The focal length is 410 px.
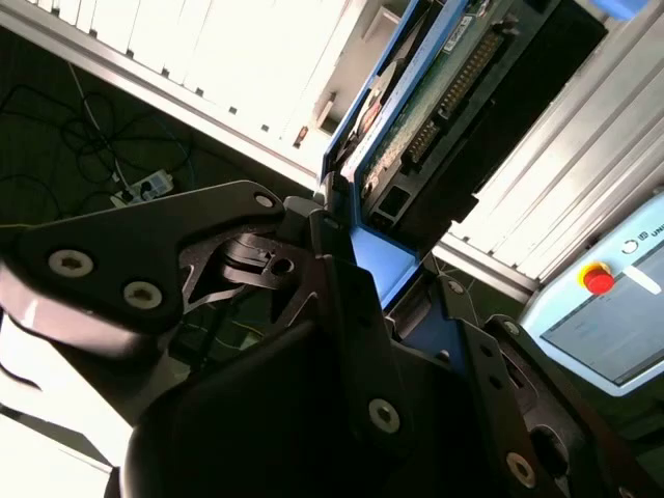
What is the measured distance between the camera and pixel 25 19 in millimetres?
419

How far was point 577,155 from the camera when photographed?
0.456 metres

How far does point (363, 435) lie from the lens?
2.44 inches

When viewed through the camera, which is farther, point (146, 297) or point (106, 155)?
point (106, 155)

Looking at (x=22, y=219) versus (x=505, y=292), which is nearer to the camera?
(x=505, y=292)

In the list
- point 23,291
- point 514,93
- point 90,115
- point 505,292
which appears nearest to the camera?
point 23,291

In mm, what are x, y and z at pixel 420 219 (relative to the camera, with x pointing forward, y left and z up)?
(132, -29, 9)

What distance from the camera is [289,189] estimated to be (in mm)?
1391

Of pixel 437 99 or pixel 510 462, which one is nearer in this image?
pixel 510 462

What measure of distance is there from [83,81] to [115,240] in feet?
4.842

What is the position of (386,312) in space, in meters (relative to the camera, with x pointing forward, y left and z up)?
(0.138, -0.019, -0.022)

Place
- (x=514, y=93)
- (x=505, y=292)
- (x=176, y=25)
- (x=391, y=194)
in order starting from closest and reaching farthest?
(x=514, y=93) → (x=391, y=194) → (x=176, y=25) → (x=505, y=292)

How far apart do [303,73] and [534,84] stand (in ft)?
1.187

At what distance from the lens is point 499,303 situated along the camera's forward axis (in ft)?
5.277

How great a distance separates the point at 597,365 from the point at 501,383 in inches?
23.44

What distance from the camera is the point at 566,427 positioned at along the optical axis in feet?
0.318

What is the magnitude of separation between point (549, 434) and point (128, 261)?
10.2 centimetres

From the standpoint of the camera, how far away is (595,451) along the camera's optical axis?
3.53 inches

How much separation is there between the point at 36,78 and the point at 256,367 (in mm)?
1586

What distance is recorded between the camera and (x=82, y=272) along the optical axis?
68mm

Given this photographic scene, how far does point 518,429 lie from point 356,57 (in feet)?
1.335

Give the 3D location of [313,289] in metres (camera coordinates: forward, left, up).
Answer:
(0.095, 0.004, -0.010)

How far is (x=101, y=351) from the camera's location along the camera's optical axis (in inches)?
2.64
